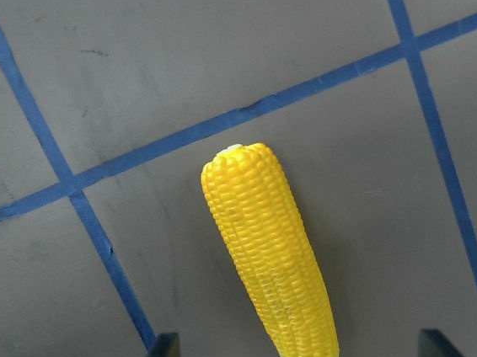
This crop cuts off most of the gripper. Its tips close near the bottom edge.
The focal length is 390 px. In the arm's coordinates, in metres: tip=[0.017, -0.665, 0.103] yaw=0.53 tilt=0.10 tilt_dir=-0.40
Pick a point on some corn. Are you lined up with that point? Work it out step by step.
Corn: pixel (268, 267)
Going straight down, the gripper lands at: (279, 277)
Offset right in the picture ≈ -0.006 m
Offset up in the picture ≈ 0.006 m
Picture right, in the arm's axes = (cos(yaw), sin(yaw)) = (cos(0.53), sin(0.53)) = (0.863, 0.506)
Picture up, in the arm's axes = (-sin(yaw), cos(yaw)) = (-0.506, 0.863)
Move = offset right × picture right + offset up × picture up = -0.006 × (0.863, 0.506) + 0.006 × (-0.506, 0.863) = (-0.008, 0.002) m
Goal = tip + move = (0.017, -0.665) + (-0.008, 0.002) = (0.009, -0.663) m
Distance to move = √((-0.008)² + 0.002²) = 0.008 m
Lined up (within 0.02 m)? 0.008 < 0.02, so yes
